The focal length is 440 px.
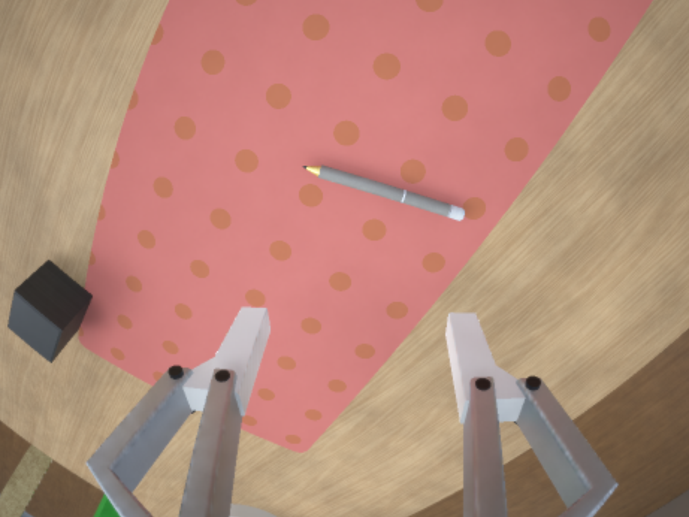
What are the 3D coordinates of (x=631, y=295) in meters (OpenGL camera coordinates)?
(0.192, -0.026, -0.250)

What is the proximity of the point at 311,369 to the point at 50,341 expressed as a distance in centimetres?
19.1

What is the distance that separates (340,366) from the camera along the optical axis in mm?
298

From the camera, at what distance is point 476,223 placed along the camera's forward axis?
0.775 ft

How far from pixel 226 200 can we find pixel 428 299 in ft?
0.439

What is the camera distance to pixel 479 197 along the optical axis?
0.229 m

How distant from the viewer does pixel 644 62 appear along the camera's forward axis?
17.9 centimetres

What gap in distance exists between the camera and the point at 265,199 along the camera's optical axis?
241 mm

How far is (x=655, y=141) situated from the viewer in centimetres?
19.9

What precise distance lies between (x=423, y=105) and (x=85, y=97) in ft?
0.645

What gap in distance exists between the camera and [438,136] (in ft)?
0.704

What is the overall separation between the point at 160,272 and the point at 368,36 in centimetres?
19.4

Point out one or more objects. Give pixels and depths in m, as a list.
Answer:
- pen (387, 192): 0.225 m
- cube (48, 310): 0.254 m

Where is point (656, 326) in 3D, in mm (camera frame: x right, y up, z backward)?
(227, -52, -261)

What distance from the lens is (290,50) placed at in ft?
0.655
